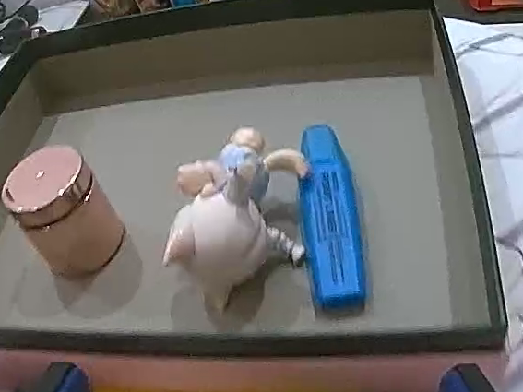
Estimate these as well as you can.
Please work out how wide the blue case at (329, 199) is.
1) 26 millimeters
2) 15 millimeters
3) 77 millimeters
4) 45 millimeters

1)

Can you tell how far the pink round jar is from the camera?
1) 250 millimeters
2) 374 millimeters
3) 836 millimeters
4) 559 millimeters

1)

